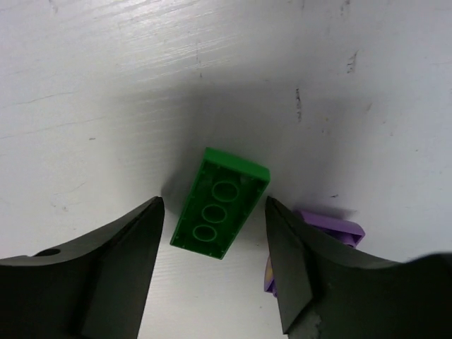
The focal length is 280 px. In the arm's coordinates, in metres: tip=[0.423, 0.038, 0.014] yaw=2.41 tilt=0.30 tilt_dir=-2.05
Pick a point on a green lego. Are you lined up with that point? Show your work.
Green lego: pixel (220, 214)
Going straight down, the gripper lands at: (214, 204)
Gap right in the image ≈ 0.004 m
Gap up in the image ≈ 0.001 m
Image right, in the arm's axes = (cos(yaw), sin(yaw)) = (cos(2.41), sin(2.41)) = (-0.744, 0.668)
Image up, in the arm's axes = (-sin(yaw), cos(yaw)) = (-0.668, -0.744)
Move = gap right × image right + gap up × image up = 0.004 × (-0.744, 0.668) + 0.001 × (-0.668, -0.744) = (-0.004, 0.002) m
Target = tip + move = (0.423, 0.038) + (-0.004, 0.002) = (0.419, 0.040) m
Distance to move = √((-0.004)² + 0.002²) = 0.004 m
Lined up (within 0.02 m)? 0.004 < 0.02, so yes
